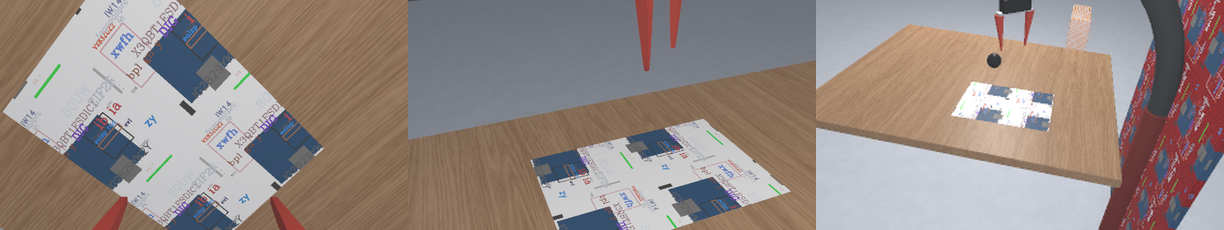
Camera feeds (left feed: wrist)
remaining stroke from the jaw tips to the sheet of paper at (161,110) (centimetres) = 18.1
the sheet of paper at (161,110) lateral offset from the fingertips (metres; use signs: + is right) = -0.042
